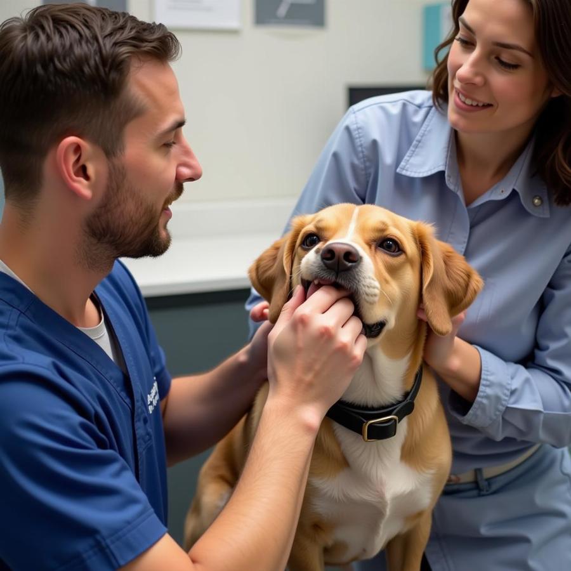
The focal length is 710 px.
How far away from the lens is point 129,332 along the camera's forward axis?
1.09m

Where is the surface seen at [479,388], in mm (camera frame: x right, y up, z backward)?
(314, -166, -1149)

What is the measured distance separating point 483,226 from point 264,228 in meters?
1.46

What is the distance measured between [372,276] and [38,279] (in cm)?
44

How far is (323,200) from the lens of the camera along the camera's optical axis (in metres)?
1.28

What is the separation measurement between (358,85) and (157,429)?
1.85m

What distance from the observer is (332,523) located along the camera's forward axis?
1106 millimetres

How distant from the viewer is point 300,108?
103 inches

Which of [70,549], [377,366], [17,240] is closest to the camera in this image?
[70,549]

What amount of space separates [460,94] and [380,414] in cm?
53

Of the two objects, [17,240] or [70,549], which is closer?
[70,549]

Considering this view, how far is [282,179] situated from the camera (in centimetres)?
267

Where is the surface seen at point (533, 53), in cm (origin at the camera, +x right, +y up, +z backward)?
(39, 36, -112)

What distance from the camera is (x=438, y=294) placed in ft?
3.54

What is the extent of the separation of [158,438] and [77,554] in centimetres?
38

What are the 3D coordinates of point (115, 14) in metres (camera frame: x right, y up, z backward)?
(-0.23, 0.36, -0.95)

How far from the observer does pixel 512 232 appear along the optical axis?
3.98ft

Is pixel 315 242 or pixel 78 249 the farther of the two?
pixel 315 242

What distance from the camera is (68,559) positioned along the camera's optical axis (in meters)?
0.74

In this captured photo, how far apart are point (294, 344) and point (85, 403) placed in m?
0.27

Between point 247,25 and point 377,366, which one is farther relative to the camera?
point 247,25

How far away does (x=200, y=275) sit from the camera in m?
1.96

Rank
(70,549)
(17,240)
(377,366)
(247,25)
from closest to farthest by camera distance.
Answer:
(70,549)
(17,240)
(377,366)
(247,25)
